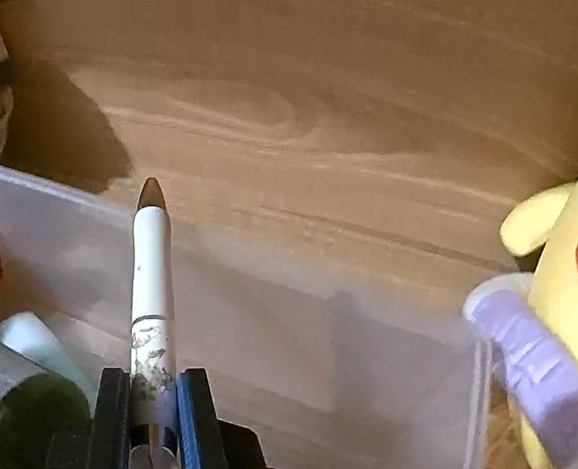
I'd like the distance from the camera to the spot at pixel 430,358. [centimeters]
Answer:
~16.4 cm
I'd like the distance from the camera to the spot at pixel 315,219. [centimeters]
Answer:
~29.5 cm
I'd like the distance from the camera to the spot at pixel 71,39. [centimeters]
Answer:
~24.6 cm
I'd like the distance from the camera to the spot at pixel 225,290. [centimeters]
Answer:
~17.1 cm
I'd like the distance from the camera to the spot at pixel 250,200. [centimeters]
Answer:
~29.5 cm
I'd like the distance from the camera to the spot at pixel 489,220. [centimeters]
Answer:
~27.3 cm
